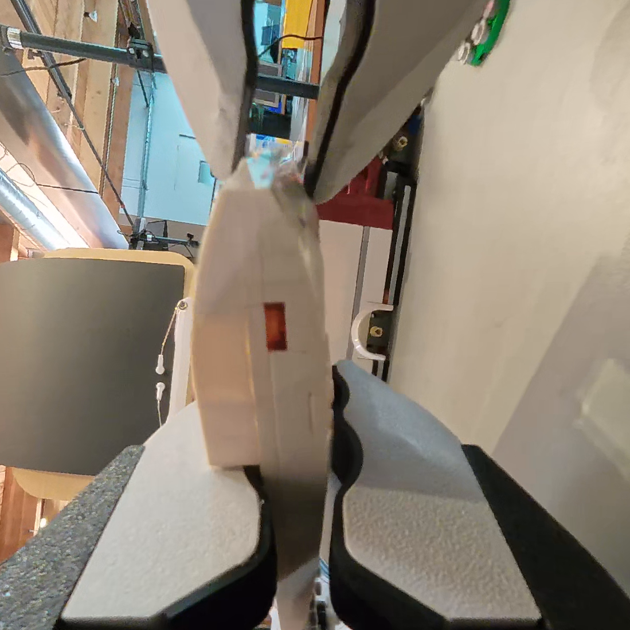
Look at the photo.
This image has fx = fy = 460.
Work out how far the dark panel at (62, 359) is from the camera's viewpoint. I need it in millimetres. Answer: Roughly 615 millimetres from the viewpoint.
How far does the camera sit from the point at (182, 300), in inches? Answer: It's about 24.2 inches away.
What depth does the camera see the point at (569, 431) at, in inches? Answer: About 4.8 inches.
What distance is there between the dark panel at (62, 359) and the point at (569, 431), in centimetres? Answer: Best guess: 64.3 centimetres.
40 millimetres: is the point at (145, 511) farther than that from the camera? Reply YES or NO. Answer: YES
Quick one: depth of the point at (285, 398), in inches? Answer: The depth is 3.0 inches.
